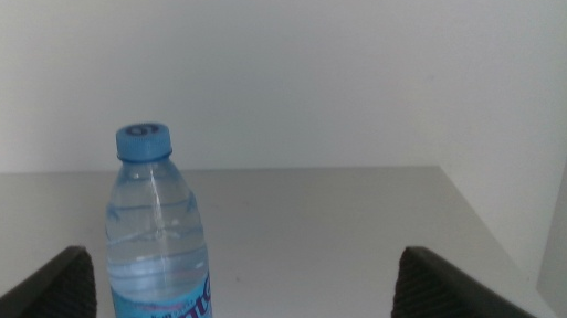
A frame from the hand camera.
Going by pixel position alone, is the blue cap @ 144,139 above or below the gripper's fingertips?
above
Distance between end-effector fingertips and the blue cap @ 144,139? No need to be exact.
approximately 192 mm
